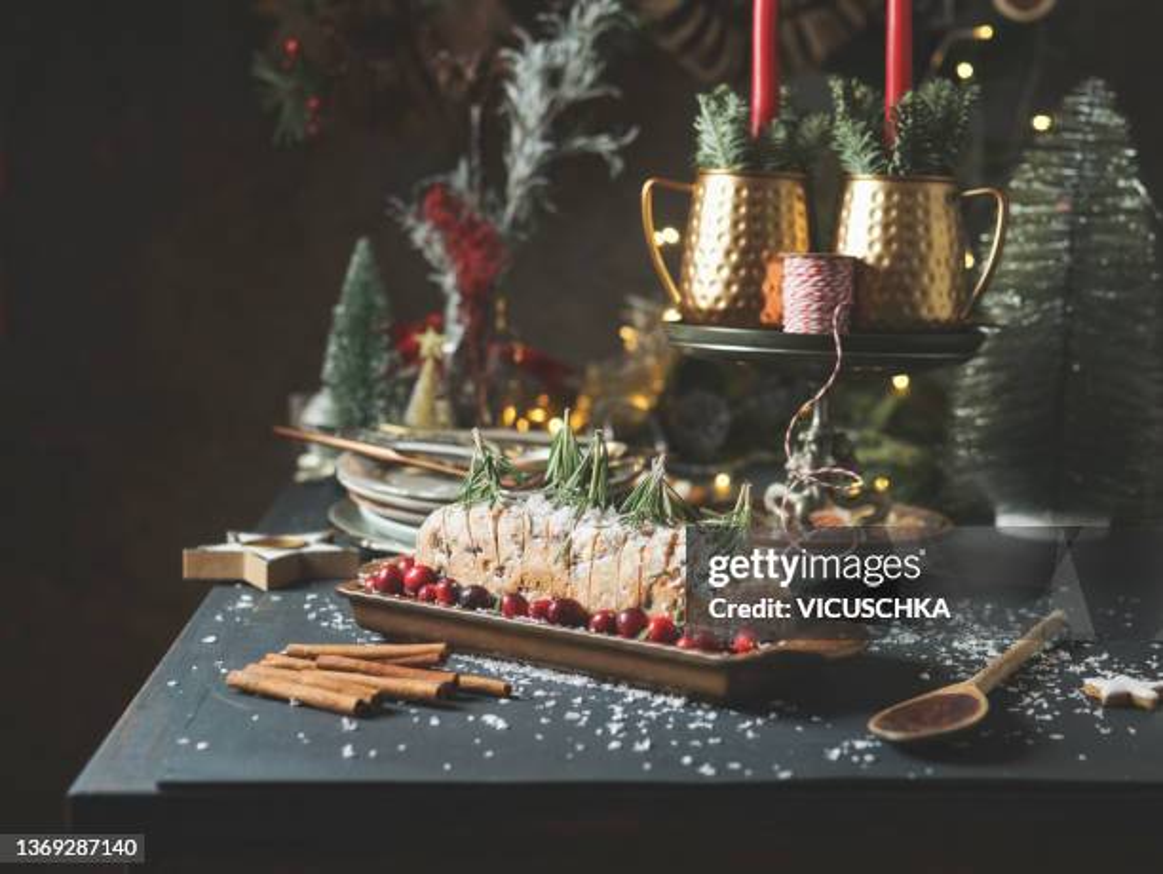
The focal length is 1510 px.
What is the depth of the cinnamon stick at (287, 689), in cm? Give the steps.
Endpoints: (227, 676), (364, 710)
Real span ≈ 9.9 cm
Span in pixels = √((364 − 227)² + (710 − 676)²) = 141 px
Distance from the camera = focal length × real span ÷ span in pixels = 1510 × 9.9 ÷ 141 = 106.0 cm
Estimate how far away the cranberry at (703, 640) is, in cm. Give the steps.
Endpoints: (680, 639), (722, 644)
Real span ≈ 3.0 cm
Span in pixels = √((722 − 680)² + (644 − 639)²) = 42 px
Distance from the camera = focal length × real span ÷ span in pixels = 1510 × 3.0 ÷ 42 = 107.9 cm
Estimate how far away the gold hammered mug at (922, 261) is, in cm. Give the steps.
Endpoints: (834, 249), (1003, 249)
Real span ≈ 14.3 cm
Span in pixels = 1003 − 834 = 169 px
Distance from the camera = focal length × real span ÷ span in pixels = 1510 × 14.3 ÷ 169 = 127.8 cm
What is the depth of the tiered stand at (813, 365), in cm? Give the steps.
Endpoints: (666, 333), (985, 335)
Real span ≈ 26.7 cm
Span in pixels = √((985 − 666)² + (335 − 333)²) = 319 px
Distance from the camera = focal length × real span ÷ span in pixels = 1510 × 26.7 ÷ 319 = 126.4 cm
